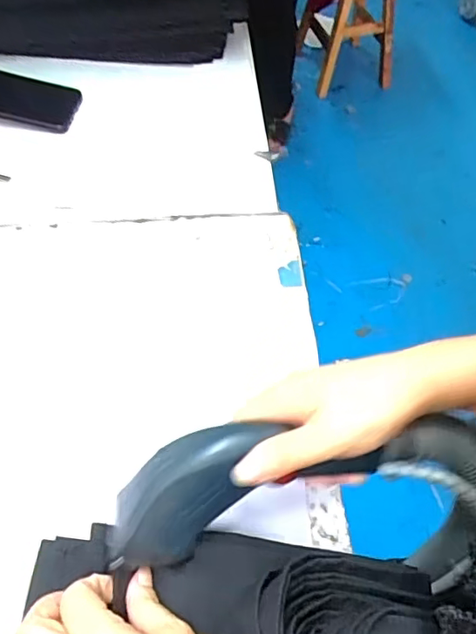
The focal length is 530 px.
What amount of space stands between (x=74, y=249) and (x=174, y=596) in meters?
0.360

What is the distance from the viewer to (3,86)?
0.651 meters

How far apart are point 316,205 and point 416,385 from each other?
165.0 cm

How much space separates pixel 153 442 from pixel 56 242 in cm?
23.9

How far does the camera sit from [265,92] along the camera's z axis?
1.957 m

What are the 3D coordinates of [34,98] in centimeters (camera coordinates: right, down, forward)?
(-24.4, -26.0, 65.1)

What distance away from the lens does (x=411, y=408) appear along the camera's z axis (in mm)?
311

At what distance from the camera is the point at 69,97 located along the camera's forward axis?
662 mm

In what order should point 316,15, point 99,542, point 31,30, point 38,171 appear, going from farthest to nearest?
point 316,15
point 31,30
point 38,171
point 99,542

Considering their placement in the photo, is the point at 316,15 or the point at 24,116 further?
the point at 316,15

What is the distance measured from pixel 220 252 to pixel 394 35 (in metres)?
2.174

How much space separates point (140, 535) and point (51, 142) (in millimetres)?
485

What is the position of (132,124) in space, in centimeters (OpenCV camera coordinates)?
(-13.4, -24.3, 69.4)

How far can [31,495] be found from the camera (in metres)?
0.571

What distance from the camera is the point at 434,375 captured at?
12.41 inches

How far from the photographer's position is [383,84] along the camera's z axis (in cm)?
246.9

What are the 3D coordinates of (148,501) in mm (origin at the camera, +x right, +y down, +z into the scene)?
(-55, 114, 321)

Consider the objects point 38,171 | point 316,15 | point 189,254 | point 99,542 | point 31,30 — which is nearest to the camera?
point 99,542

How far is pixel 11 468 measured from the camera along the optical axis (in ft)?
1.892

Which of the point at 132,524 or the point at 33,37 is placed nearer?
the point at 132,524

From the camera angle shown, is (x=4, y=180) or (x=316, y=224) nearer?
(x=4, y=180)

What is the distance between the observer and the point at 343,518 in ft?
1.276
